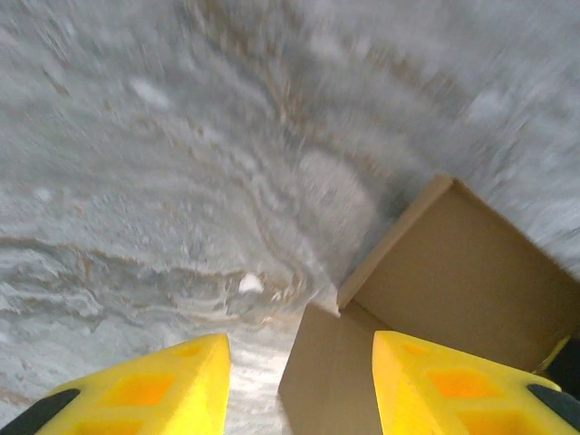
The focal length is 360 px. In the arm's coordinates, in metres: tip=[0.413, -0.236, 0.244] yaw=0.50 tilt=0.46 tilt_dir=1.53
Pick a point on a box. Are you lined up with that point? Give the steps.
Box: pixel (453, 282)
Where the gripper would land: (235, 245)
Gap right in the image ≈ 0.201 m
Gap up in the image ≈ -0.038 m
Image right, in the arm's axes = (cos(yaw), sin(yaw)) = (cos(0.50), sin(0.50)) = (0.878, 0.479)
Image up, in the arm's axes = (-sin(yaw), cos(yaw)) = (-0.479, 0.878)
Move = gap right * image right + gap up * image up = 0.201 * (0.878, 0.479) + (-0.038) * (-0.479, 0.878) = (0.195, 0.063) m
Target = tip + move = (0.413, -0.236) + (0.195, 0.063) = (0.608, -0.173) m
Distance to move = sqrt(0.195^2 + 0.063^2) = 0.205 m
Lined up (within 0.02 m)? 0.205 >= 0.02, so no
